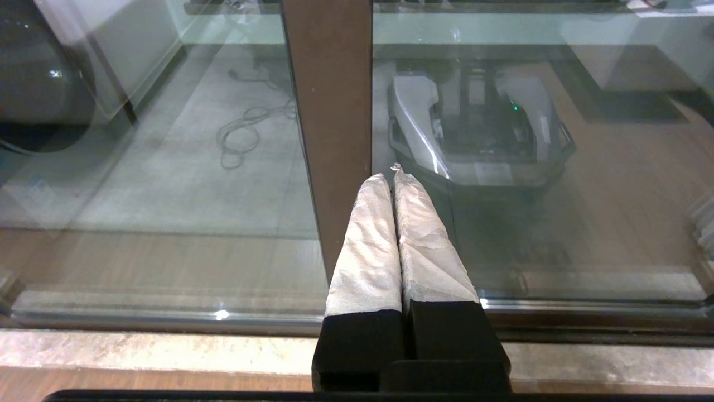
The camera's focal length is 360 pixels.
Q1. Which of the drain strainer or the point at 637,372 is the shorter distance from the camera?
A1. The camera can't see the drain strainer from here.

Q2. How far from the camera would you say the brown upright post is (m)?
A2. Approximately 0.293 meters.

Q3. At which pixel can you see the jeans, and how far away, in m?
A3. I can't tell, because I don't see any jeans.

